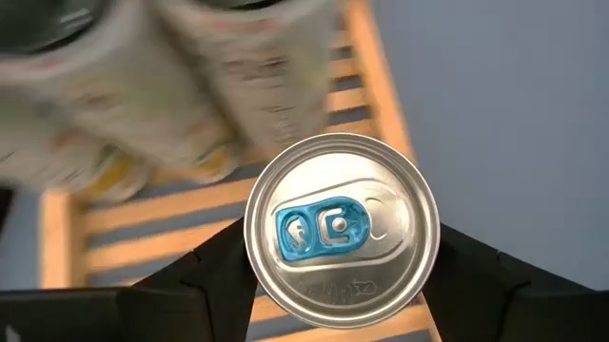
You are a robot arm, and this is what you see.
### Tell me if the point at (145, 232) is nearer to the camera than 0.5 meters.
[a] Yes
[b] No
a

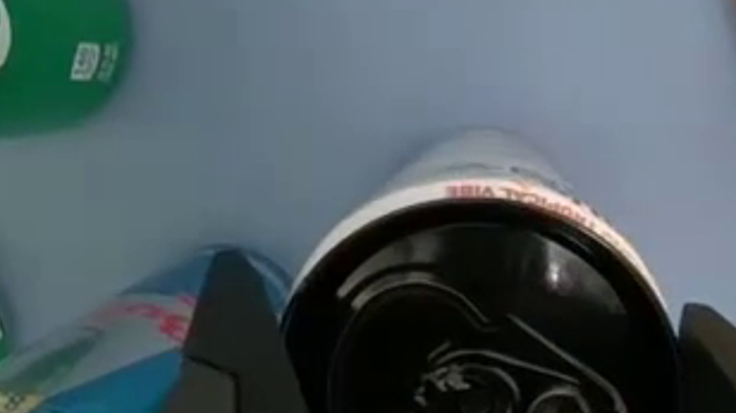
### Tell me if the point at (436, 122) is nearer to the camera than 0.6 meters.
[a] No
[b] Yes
b

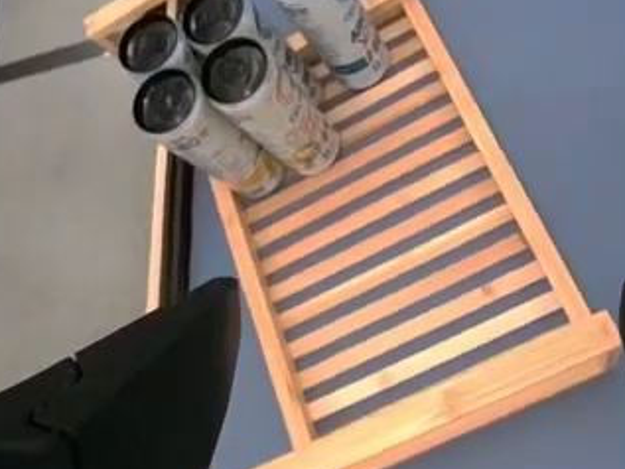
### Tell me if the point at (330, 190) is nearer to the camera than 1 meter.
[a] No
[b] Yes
b

